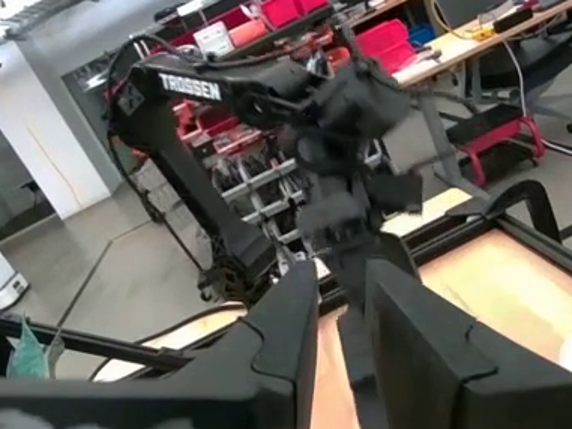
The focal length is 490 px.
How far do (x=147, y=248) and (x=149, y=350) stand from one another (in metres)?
3.905

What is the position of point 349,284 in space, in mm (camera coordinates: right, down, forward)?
(61, 67, 471)

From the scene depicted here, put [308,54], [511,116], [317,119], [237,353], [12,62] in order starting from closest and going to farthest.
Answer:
[237,353], [317,119], [308,54], [511,116], [12,62]

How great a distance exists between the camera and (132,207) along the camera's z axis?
5740 millimetres

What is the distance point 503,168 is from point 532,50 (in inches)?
29.03

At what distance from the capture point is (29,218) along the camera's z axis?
5.583 metres

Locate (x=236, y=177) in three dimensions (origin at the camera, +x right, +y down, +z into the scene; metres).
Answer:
(-0.242, -0.182, 2.369)

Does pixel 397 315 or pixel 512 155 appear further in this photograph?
pixel 512 155

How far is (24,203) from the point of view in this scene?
18.170 ft

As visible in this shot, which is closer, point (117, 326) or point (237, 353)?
point (237, 353)

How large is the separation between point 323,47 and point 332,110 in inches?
74.42

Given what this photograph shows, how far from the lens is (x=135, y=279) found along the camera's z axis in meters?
3.900

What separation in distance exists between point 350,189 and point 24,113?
5.821 meters

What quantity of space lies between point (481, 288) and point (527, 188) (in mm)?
186

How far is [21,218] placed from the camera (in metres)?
5.566

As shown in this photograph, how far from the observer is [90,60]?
529.3 centimetres

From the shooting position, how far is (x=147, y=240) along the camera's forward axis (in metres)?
4.665

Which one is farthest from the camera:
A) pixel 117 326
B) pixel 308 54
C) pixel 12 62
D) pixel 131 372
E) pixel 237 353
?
pixel 12 62

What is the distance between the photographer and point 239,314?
2.712ft

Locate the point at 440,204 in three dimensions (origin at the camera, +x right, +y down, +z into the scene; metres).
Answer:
(0.270, -0.018, 0.841)

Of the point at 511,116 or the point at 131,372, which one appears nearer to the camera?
the point at 131,372

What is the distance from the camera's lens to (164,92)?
568 millimetres

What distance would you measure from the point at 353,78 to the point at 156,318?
289.9 cm
